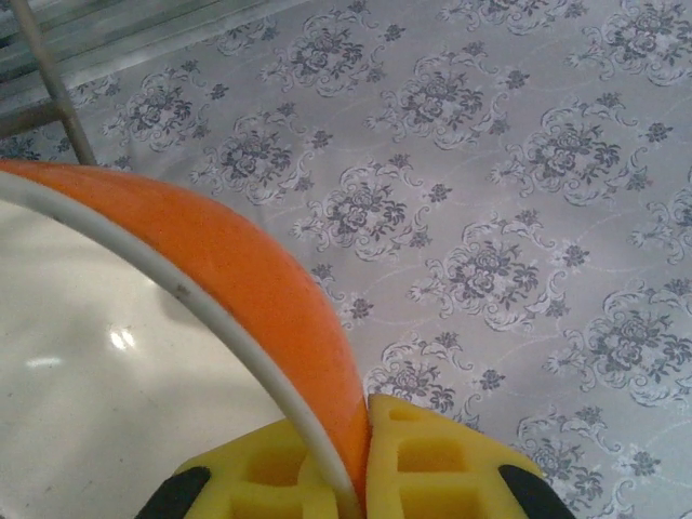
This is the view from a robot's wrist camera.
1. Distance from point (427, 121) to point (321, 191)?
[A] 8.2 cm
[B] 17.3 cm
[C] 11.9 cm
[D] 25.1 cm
[A]
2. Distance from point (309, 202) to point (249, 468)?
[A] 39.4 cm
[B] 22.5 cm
[B]
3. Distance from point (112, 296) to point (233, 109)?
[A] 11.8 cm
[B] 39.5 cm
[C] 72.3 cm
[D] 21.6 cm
[D]
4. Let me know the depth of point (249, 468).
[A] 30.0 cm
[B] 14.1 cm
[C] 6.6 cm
[C]
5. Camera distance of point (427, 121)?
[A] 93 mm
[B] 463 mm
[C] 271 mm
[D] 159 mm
[C]
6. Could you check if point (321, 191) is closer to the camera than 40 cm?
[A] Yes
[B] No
[A]
